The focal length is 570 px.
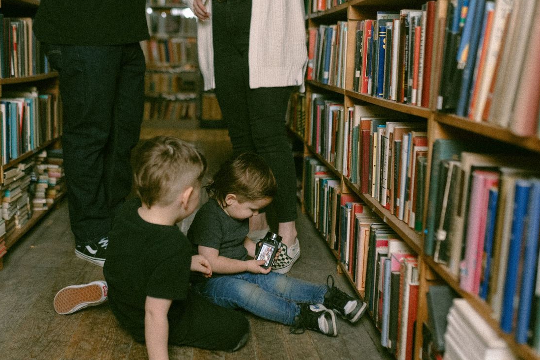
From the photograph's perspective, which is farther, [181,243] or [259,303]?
[259,303]

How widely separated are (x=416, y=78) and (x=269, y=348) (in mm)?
837

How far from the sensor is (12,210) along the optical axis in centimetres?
227

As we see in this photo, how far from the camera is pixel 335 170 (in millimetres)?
2360

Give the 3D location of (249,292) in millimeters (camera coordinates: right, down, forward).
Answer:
(-64, 345, 1766)

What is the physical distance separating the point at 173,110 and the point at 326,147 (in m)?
3.96

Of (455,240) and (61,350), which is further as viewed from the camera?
(61,350)

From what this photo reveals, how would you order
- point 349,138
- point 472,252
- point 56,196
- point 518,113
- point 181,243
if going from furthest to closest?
point 56,196, point 349,138, point 181,243, point 472,252, point 518,113

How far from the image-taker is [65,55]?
198cm

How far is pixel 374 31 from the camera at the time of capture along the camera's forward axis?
6.13 feet

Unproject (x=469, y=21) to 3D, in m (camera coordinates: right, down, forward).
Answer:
(0.38, -0.30, 1.09)

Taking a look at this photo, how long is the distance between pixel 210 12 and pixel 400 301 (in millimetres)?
1341

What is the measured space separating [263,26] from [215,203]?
704 millimetres

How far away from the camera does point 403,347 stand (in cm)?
142

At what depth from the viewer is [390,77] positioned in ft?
5.56

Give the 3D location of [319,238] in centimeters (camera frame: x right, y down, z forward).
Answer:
(22, 26, 260)

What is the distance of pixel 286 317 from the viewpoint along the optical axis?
1.74 metres

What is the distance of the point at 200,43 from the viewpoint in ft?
7.57

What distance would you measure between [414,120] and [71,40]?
122cm

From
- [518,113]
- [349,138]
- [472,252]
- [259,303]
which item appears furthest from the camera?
[349,138]

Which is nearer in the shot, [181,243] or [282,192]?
[181,243]

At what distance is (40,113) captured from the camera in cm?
272

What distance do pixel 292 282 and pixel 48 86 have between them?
6.33 ft
